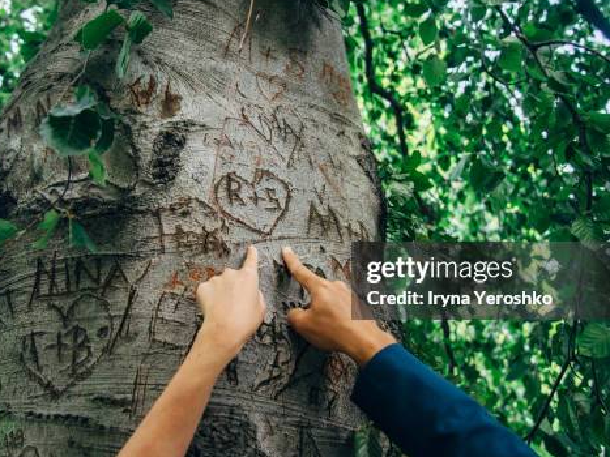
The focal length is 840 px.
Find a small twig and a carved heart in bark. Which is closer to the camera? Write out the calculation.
Small twig: pixel (554, 385), depth ≈ 143.4 cm
Carved heart in bark: pixel (68, 344), depth ≈ 118.4 cm
Depths: 118.4 < 143.4
Answer: carved heart in bark
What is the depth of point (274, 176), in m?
1.316
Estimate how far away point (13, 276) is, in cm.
127.4
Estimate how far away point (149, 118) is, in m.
1.298
